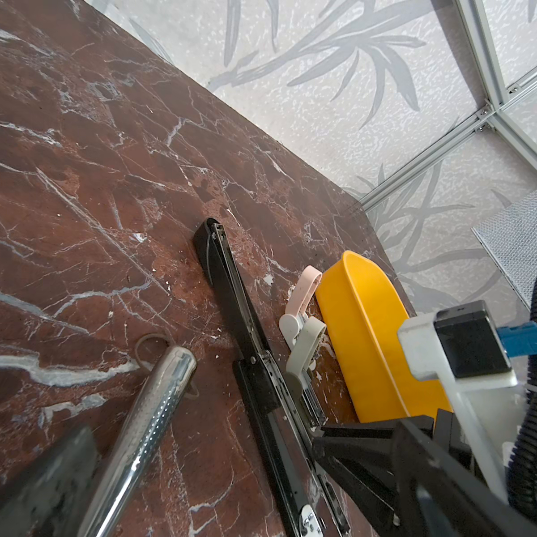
> With respect to the gripper, is the chrome tool handle @ [148, 428] located on the left or on the right? Answer in JSON.
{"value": "left"}
> how far in front of the tool tip is the chrome tool handle @ [148, 428], along the approach
Give it in cm. Round it. Answer in JSON.
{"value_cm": 6}
